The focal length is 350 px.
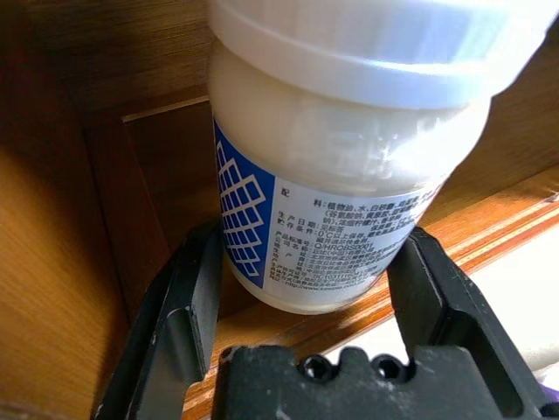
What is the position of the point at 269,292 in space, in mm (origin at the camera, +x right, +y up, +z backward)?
(-3, -23, -95)

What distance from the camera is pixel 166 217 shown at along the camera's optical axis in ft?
0.463

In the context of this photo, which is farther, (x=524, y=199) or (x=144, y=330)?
(x=524, y=199)

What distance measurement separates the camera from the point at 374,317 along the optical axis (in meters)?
0.120

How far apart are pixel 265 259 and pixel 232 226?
12 millimetres

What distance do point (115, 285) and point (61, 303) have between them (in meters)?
0.043

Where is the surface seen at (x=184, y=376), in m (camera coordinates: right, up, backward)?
(-0.022, -0.038, -0.078)

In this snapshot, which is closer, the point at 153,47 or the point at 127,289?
the point at 127,289

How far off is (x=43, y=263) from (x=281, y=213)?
52mm

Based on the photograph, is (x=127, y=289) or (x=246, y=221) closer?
(x=246, y=221)

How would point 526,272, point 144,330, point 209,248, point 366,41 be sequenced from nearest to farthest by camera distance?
point 366,41, point 144,330, point 209,248, point 526,272

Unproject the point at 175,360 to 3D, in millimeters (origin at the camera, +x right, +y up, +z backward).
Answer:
(-22, -32, -73)

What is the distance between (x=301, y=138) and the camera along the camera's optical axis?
0.057 metres

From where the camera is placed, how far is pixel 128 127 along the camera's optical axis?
17.5 cm

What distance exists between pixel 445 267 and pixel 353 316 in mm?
47

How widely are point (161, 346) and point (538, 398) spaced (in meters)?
0.069

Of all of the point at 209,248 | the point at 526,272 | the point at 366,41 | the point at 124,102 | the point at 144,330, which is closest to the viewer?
the point at 366,41

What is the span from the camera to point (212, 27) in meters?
0.059

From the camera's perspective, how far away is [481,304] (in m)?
0.071

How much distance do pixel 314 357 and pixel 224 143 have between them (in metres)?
0.045

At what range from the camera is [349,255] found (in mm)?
76

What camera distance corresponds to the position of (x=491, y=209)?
153 millimetres

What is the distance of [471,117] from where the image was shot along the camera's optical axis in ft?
0.200
